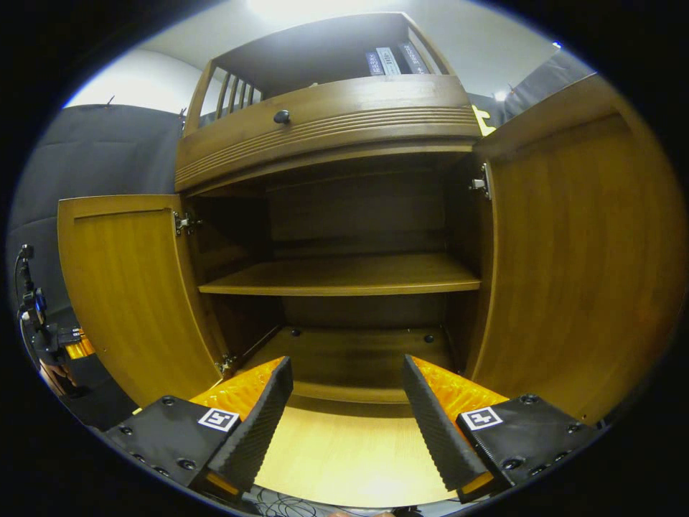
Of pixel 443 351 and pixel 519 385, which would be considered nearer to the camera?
pixel 519 385

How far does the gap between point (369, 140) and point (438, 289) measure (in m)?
0.261

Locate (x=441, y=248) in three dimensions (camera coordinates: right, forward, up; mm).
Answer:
(281, 623, 33)

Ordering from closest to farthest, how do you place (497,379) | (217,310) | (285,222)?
(497,379), (217,310), (285,222)

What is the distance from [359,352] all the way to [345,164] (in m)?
0.561

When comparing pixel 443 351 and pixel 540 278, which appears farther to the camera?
pixel 443 351

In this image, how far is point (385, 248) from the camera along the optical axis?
2.172 feet

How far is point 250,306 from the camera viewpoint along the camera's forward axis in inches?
25.13

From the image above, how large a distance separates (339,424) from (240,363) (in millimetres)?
329

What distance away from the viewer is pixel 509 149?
16.7 cm

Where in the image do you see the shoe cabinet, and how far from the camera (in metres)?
(346, 215), 0.670 metres

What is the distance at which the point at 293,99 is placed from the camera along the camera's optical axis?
0.289 m

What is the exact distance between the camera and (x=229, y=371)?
479mm

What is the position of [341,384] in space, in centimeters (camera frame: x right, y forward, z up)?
(-0.7, 47.9, -34.5)

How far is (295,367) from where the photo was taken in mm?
564

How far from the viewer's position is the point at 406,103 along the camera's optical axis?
0.252 m

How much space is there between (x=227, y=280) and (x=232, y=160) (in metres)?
0.307

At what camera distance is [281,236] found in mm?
735
